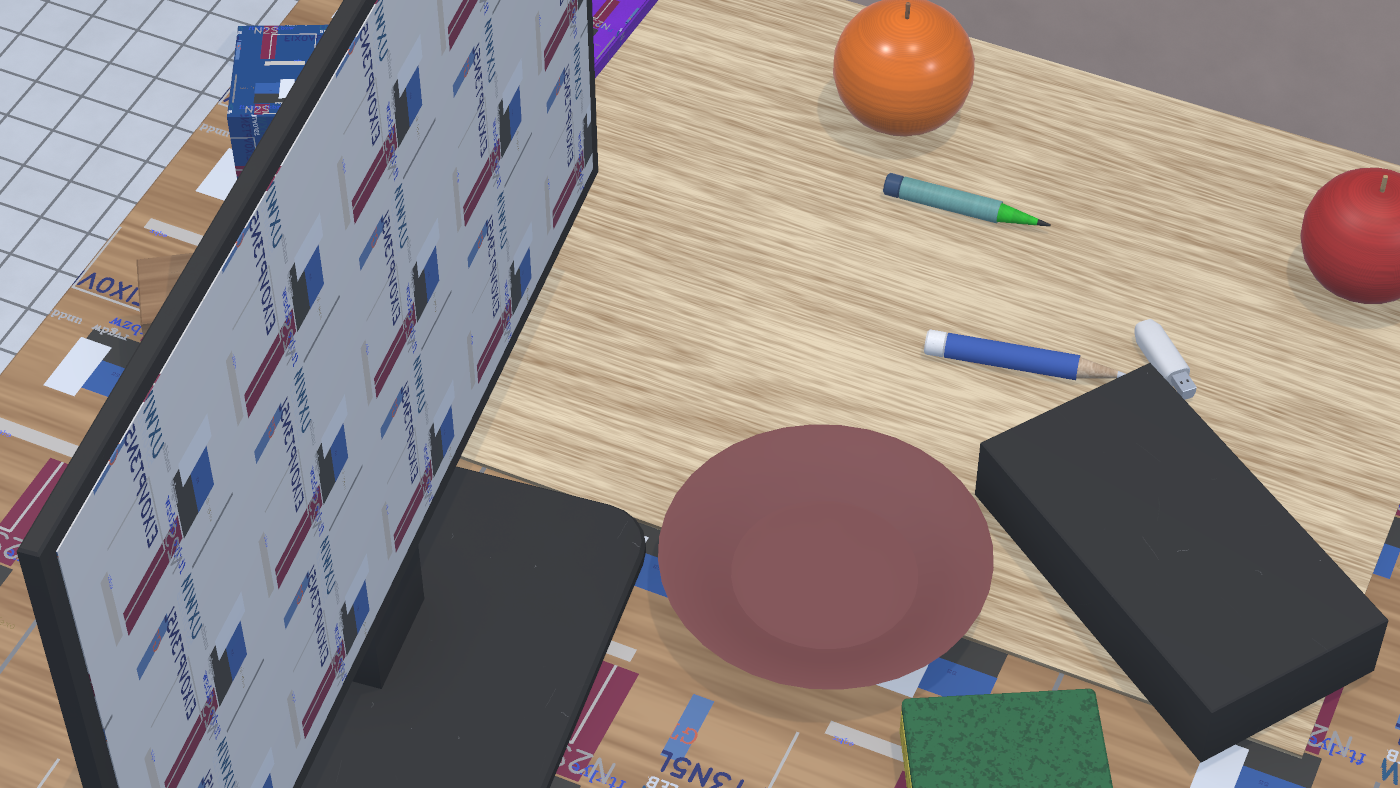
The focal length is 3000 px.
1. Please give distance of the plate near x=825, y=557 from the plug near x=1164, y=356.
Just about 21 centimeters.
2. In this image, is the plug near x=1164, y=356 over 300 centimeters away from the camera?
no
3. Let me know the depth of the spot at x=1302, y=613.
Roughly 138 centimeters from the viewpoint.
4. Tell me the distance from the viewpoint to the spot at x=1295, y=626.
About 137 centimeters.
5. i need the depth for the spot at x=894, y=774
Approximately 137 centimeters.
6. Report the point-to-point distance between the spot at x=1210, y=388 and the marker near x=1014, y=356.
It's about 10 centimeters.
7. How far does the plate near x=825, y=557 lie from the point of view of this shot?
144 centimeters.
